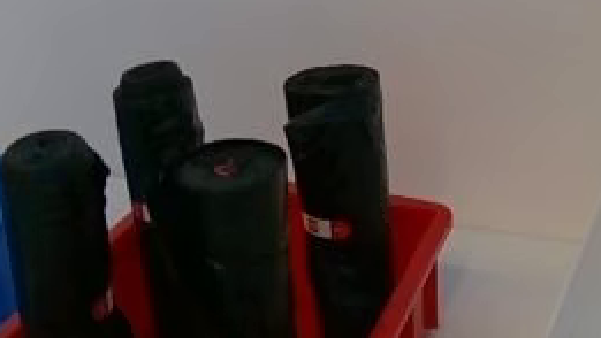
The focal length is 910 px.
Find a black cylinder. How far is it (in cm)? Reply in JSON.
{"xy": [335, 106], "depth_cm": 42.8}
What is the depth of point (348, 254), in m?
0.46
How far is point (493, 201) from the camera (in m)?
0.62
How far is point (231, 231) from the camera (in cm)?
34.9
